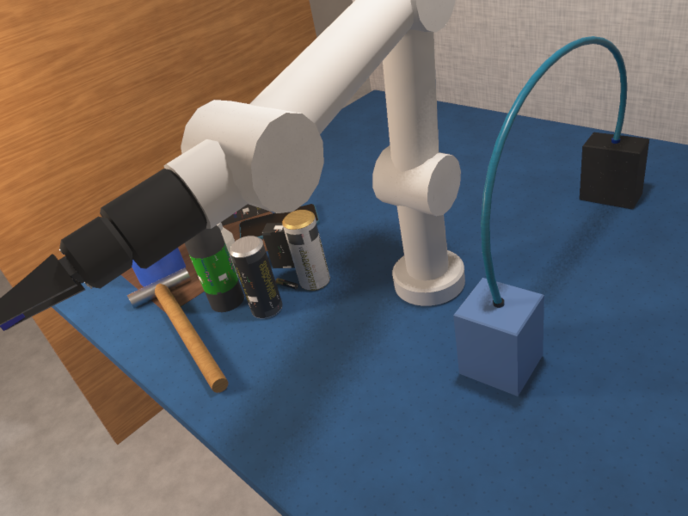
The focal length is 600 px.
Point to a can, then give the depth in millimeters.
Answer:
(256,276), 922 millimeters

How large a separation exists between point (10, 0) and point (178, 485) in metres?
1.189

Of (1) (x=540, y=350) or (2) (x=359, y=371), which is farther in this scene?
(2) (x=359, y=371)

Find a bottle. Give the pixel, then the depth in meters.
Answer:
(215,270), 0.959 meters

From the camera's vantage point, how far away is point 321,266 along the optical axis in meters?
0.988

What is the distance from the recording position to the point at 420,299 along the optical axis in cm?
92.1

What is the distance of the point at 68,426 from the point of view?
1803 mm

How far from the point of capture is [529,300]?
0.740 meters

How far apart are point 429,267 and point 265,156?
0.477 m

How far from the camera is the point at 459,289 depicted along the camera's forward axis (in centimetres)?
93.1

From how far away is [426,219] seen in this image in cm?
85.9

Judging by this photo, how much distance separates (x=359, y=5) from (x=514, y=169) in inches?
25.97

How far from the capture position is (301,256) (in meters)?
0.966

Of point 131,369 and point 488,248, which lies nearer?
point 488,248

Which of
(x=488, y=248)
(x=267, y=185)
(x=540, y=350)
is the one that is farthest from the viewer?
(x=540, y=350)

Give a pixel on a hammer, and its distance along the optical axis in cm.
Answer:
(181, 324), 96.2 cm

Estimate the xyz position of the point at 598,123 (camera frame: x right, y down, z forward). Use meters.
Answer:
(0.541, -0.285, 1.269)

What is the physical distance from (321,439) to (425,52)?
502 mm

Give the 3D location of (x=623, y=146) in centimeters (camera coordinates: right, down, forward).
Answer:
(46.3, -18.4, 98.9)

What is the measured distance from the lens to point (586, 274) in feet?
3.024
